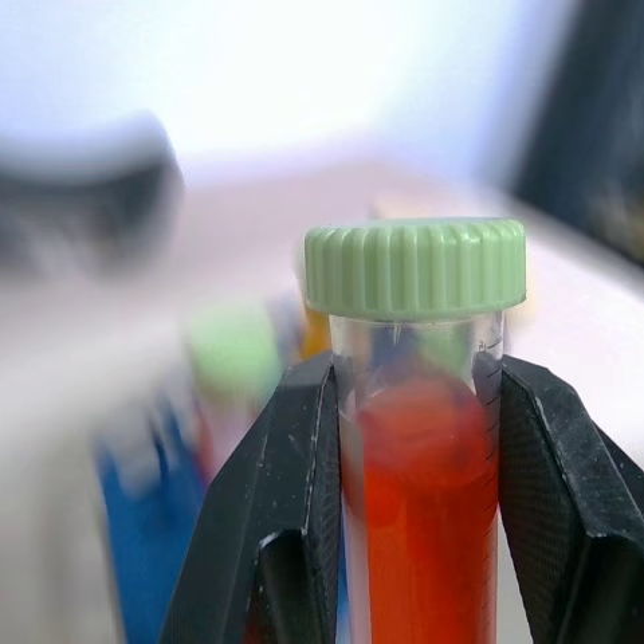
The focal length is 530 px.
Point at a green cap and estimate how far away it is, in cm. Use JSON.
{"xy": [415, 269], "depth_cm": 7.1}
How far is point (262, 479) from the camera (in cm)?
6.4
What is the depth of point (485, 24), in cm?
82.8
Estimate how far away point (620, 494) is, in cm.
6.1
